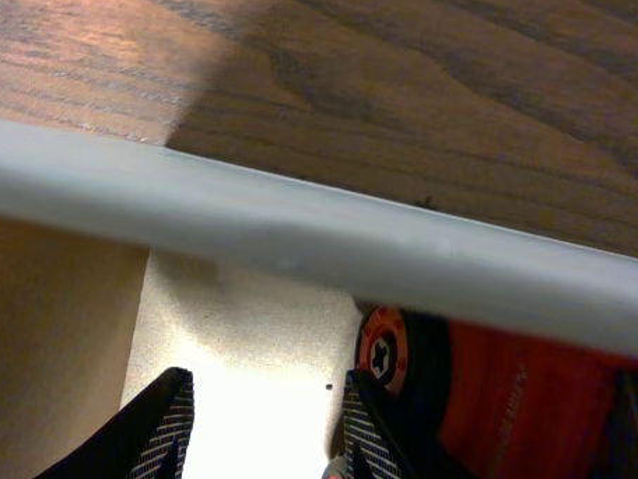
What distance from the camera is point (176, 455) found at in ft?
0.29

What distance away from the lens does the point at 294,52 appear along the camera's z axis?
0.12 metres

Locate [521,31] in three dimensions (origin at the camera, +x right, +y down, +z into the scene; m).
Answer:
(0.051, -0.053, 0.121)

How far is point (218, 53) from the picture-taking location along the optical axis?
11.5cm

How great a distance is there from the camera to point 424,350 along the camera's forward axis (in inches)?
4.05

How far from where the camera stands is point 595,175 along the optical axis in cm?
12.8

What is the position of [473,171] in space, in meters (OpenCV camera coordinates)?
(0.040, -0.018, 0.125)

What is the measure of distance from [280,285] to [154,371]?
0.143 feet

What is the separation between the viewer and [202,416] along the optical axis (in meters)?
0.13

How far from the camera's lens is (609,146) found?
12.7 cm

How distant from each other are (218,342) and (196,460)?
0.04 metres

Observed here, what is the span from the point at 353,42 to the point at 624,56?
0.07 meters

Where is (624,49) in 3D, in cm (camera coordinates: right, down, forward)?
(7.7, -4.8, 12.4)

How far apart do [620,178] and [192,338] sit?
0.12 meters

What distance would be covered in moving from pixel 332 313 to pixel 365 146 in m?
0.05

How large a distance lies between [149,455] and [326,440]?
0.07 m

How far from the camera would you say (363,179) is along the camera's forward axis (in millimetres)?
123

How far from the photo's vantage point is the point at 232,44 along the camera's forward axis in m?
0.12
